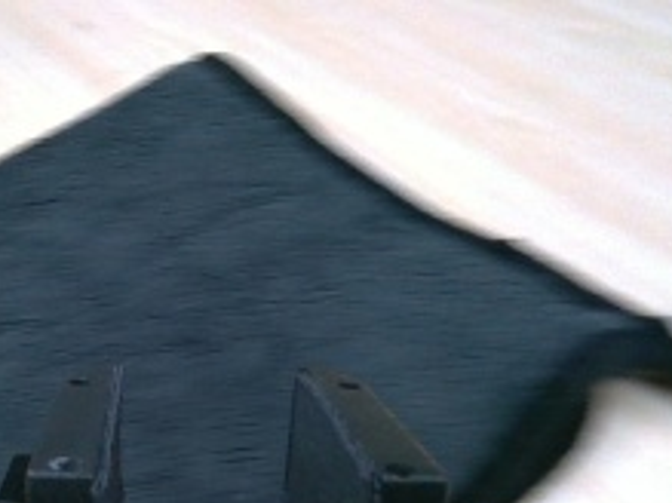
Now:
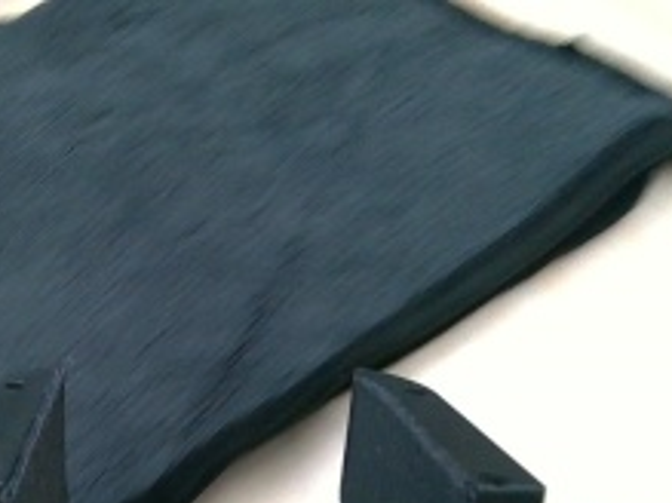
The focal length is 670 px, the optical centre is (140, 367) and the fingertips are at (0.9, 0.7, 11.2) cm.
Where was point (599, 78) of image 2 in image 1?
[542, 280]
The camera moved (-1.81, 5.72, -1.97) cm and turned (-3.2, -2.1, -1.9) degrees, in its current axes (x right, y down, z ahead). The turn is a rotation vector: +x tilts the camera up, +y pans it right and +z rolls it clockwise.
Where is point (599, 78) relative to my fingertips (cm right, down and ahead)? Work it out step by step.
Same point in image 1: (542, 280)
Lens distortion: small
With the camera's turn undone = (542, 280) rotated by (3.2, 2.1, 1.9) degrees = (583, 253)
Shift in y = 253 - 78 = 175 px
Pixels from centre = 253 - 367 = -114 px
Depth = (focal length * move down - pixels from centre * move ahead) / shift = (670 * 5.72 - (-114) * (-1.97)) / 175 = (3832.4 - 224.58) / 175 = 3607.82 / 175 = 20.6 cm
Right of the camera: about 14.3 cm
Down from the camera: about -9.0 cm
Offset = (right, down, depth) - fingertips = (14.3, -9.0, 20.6) - (0.9, 0.7, 11.2) = (13.4, -9.7, 9.4) cm
Would closing now pinch that exact spot? no
